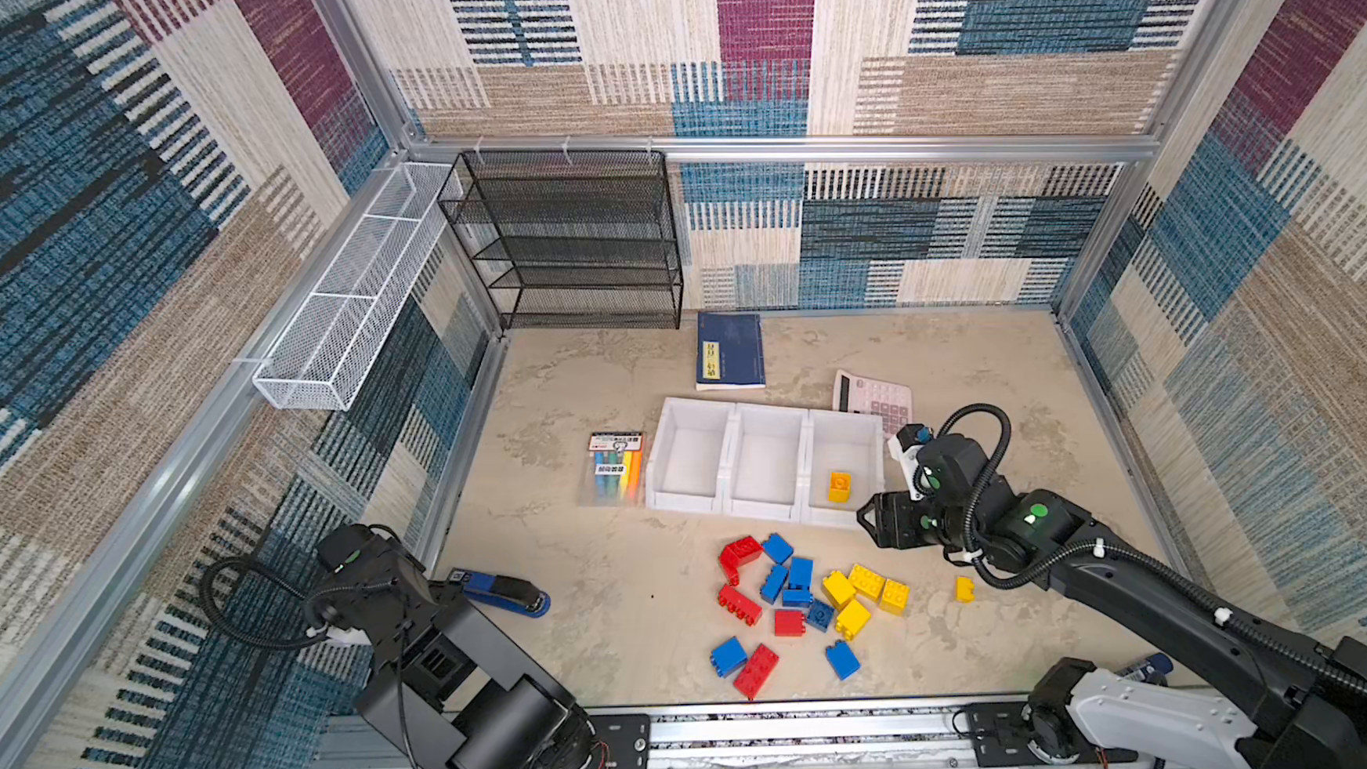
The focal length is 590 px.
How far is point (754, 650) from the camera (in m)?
0.813
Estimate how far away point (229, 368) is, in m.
0.637
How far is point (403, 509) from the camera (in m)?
0.945
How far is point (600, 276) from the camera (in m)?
1.182
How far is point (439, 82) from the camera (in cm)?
87.9
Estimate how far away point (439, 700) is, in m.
0.450
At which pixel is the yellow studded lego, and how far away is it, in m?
(865, 580), 0.865 m
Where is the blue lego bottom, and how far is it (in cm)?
(844, 661), 81.3 cm
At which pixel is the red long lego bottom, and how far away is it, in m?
(750, 680), 0.784 m
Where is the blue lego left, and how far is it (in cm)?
(727, 658), 79.7 cm
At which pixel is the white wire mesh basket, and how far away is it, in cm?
(314, 360), 71.2 cm
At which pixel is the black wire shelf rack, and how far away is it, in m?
(558, 239), 1.113 m
